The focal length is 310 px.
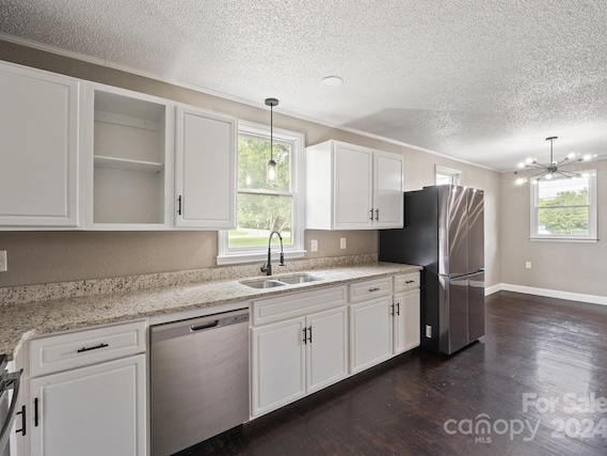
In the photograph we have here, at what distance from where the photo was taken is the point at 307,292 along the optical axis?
240cm

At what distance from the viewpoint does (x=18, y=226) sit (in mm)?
1559

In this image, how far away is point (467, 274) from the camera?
355cm

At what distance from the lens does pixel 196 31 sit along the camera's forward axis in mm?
1810

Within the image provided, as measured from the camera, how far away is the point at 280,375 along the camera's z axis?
2.25 metres

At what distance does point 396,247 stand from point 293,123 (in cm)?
187

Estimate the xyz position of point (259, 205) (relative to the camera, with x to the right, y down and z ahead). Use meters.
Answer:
(-0.43, -0.22, 2.99)

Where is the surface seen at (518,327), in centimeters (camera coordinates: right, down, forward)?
(286, 132, 426)

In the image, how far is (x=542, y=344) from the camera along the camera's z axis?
12.0 ft

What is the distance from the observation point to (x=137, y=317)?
163 centimetres

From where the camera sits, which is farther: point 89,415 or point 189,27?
point 189,27

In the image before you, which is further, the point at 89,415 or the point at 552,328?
the point at 552,328

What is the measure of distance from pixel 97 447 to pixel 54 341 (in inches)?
23.7

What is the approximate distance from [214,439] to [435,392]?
5.86ft

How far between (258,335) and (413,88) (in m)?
2.31

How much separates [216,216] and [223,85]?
1095 millimetres

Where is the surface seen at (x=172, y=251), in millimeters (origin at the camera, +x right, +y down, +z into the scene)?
(-1025, 183, 2382)

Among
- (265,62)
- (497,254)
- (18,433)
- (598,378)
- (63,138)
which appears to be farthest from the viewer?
(497,254)

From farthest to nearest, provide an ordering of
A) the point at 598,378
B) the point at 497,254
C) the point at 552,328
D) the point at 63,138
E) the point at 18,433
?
the point at 497,254, the point at 552,328, the point at 598,378, the point at 63,138, the point at 18,433

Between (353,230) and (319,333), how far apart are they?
1.39 m

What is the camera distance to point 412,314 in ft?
11.0

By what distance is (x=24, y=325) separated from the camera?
1.41 m

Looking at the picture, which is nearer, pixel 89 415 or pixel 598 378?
pixel 89 415
